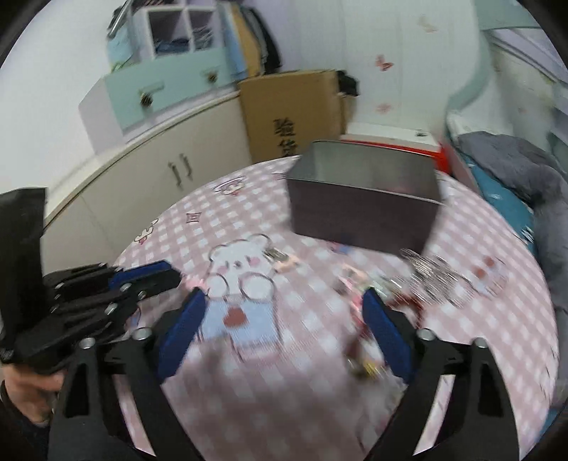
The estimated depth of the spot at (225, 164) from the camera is 101.9 cm.
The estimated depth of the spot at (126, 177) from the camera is 55.8 cm.
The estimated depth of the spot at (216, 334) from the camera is 16.1 cm.
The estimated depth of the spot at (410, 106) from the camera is 119.6 cm.
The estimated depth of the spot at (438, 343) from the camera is 6.1 cm.
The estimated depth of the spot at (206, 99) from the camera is 90.1 cm.
